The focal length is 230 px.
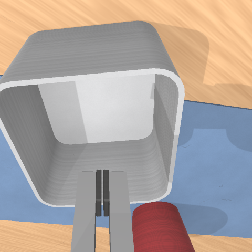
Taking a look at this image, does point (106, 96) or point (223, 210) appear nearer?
point (106, 96)

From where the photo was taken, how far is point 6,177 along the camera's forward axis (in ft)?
0.756

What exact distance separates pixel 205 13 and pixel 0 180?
0.234 metres

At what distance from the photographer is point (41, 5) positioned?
0.133m

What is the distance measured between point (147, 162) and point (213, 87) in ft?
0.244

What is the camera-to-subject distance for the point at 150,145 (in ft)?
0.631

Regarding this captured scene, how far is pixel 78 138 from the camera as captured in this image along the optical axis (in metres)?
0.198

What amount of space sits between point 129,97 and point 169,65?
7.4cm

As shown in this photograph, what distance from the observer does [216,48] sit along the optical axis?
0.526 ft

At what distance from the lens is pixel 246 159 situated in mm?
235

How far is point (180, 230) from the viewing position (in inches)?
9.91

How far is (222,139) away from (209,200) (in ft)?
0.325

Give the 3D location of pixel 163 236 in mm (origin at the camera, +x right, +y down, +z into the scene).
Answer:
(37, 111, 239)

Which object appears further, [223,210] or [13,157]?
[223,210]

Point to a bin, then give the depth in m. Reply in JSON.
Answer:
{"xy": [92, 109], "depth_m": 0.179}

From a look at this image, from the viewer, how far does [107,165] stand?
0.183 metres

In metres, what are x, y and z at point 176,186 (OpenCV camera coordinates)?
(0.054, 0.066, 0.258)
